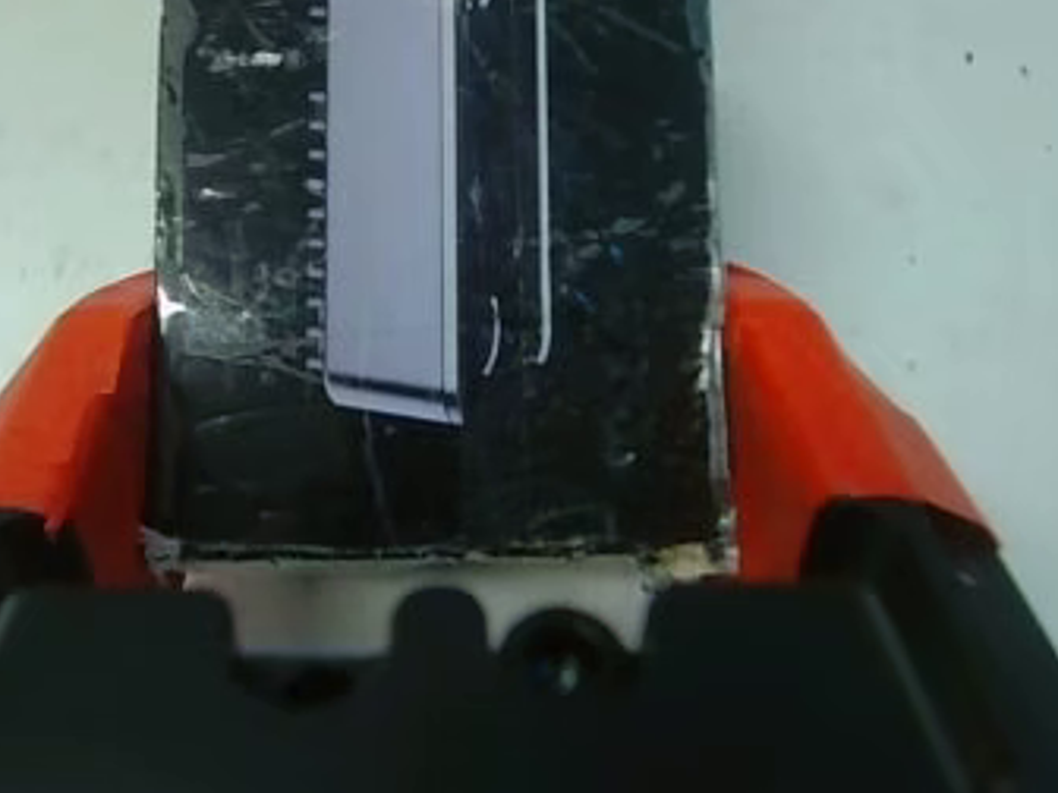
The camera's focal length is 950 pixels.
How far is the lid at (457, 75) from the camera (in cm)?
10.7
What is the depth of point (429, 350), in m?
0.101
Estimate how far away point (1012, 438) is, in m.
0.133
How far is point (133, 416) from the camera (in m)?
0.099
